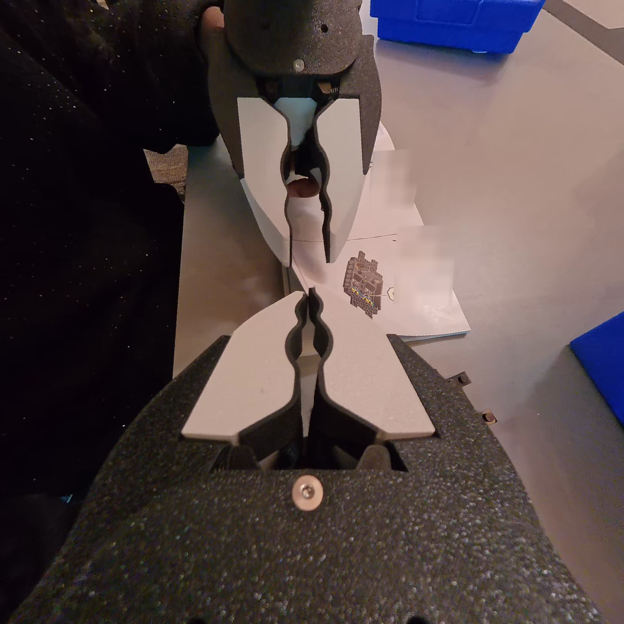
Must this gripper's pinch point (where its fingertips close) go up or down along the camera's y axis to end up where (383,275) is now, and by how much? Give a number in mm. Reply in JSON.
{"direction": "up", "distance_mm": 19}

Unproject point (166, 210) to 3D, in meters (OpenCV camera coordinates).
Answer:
(-0.146, -0.102, 0.262)

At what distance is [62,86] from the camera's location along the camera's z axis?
196mm

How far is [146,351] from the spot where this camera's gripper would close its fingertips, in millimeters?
173

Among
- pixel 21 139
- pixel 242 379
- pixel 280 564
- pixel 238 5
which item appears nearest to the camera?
pixel 280 564

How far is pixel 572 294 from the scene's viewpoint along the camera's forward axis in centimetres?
19.9

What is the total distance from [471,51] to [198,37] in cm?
39.5

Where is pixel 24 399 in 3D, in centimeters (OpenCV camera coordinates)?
(-19.5, 5.9, 17.7)

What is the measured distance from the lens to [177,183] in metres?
1.322

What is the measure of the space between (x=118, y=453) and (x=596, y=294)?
29.8 centimetres

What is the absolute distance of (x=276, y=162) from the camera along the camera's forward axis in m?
0.149

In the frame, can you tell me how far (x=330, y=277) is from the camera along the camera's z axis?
0.209m

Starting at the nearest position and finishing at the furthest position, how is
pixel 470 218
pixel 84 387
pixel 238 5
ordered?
pixel 238 5
pixel 84 387
pixel 470 218

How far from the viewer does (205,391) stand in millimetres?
75

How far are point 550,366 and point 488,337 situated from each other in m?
0.040

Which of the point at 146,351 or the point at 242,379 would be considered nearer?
the point at 242,379

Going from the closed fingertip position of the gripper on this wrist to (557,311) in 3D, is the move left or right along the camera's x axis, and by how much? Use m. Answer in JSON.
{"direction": "right", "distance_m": 0.182}

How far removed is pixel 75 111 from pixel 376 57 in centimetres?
38.2

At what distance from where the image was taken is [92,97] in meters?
0.233

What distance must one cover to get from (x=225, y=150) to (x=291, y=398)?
0.998 feet

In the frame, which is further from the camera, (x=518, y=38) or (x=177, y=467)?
(x=518, y=38)

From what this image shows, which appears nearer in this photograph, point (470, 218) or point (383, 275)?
point (383, 275)

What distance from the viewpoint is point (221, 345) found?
92 millimetres

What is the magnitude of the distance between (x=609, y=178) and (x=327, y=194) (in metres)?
0.299

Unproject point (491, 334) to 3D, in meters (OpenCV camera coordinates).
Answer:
(0.128, 0.016, 0.187)

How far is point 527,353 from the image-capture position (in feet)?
0.590

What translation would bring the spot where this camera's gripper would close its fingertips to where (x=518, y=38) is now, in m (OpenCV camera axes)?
(0.255, -0.327, 0.178)
